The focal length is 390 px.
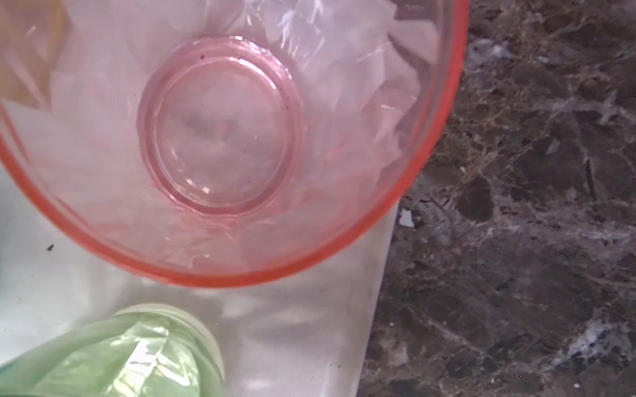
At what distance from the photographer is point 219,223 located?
149 mm

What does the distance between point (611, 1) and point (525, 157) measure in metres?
0.065

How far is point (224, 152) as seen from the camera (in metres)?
0.156

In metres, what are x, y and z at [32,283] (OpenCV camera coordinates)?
(-0.113, 0.031, 0.135)

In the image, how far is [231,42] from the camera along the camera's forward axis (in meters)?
0.158

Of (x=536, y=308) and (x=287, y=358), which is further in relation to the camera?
(x=536, y=308)

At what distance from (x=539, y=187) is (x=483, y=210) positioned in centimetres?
2.5

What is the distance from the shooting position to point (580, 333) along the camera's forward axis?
194 mm

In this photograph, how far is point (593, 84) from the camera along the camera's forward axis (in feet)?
0.647

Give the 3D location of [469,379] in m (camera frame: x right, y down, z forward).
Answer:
(0.065, 0.076, 0.181)

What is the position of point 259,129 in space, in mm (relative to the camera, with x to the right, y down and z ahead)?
(-24, -24, 159)

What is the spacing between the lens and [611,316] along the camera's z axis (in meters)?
0.198

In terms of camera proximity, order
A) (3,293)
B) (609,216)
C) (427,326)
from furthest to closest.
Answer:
1. (609,216)
2. (427,326)
3. (3,293)

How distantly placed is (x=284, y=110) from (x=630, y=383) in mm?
192

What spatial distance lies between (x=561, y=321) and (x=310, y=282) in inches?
4.49

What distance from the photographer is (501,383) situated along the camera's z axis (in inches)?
7.28

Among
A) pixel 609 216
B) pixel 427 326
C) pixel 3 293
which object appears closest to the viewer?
pixel 3 293

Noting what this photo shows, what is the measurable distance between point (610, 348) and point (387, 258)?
11.0 cm

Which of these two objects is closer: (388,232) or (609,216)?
(388,232)

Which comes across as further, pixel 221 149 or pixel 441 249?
pixel 441 249

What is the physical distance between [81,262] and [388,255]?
0.127m

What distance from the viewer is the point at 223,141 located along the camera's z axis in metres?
0.156

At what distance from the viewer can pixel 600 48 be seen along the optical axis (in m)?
0.198
